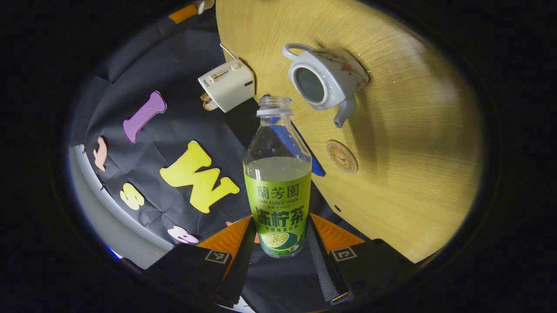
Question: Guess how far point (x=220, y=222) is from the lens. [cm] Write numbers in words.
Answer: sixty-seven centimetres

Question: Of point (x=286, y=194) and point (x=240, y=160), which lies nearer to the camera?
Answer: point (x=286, y=194)

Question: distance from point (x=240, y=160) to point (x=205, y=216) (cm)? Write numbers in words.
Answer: forty-three centimetres

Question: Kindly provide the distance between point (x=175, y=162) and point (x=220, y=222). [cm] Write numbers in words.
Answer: forty-five centimetres

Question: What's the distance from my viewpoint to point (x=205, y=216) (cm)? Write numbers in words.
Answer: sixty-three centimetres

